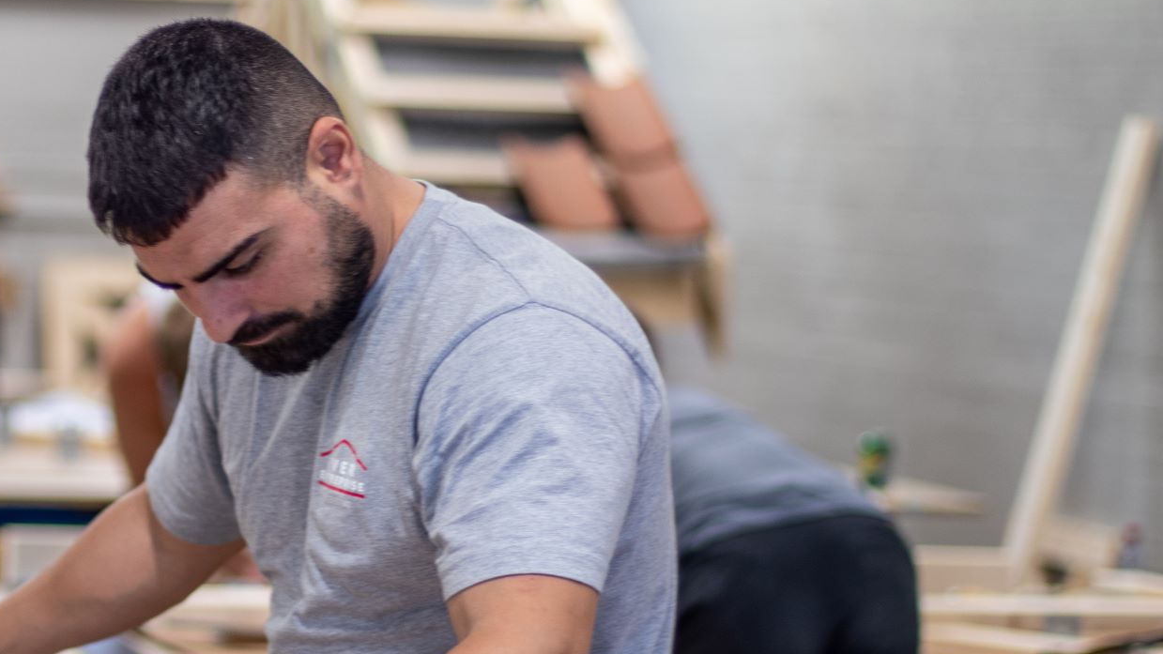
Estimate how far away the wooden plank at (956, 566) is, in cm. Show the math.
Endpoints: (916, 570), (1007, 565)
True size ≈ 21.1 cm
Size in pixels = √((1007 - 916)² + (570 - 565)²) = 91 px
Focal length ≈ 1760 px
Depth = focal length · true size / size in pixels = 1760 · 21.1 / 91 = 408.1 cm
